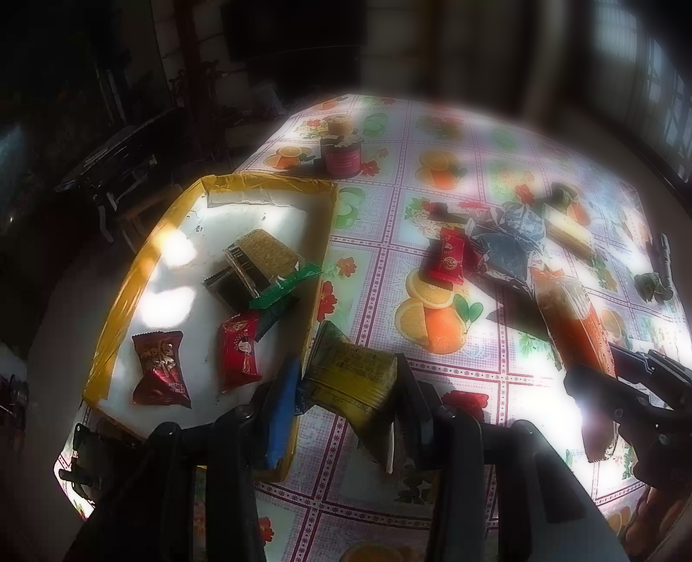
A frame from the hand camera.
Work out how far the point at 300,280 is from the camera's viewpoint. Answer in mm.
approximately 202 millimetres

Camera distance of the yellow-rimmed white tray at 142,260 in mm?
approximately 214 millimetres

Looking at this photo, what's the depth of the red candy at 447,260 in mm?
approximately 239 millimetres

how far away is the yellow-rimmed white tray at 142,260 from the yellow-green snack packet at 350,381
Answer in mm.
approximately 247 millimetres

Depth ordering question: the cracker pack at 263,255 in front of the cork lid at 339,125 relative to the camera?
yep

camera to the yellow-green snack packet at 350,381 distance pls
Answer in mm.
approximately 106 millimetres

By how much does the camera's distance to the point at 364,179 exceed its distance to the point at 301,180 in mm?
approximately 64 millimetres

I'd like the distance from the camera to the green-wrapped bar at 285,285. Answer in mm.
approximately 197 millimetres

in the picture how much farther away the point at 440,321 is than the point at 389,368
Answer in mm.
approximately 115 millimetres

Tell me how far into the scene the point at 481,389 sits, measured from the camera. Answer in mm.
approximately 182 millimetres

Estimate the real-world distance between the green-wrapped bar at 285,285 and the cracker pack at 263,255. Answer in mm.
approximately 43 millimetres

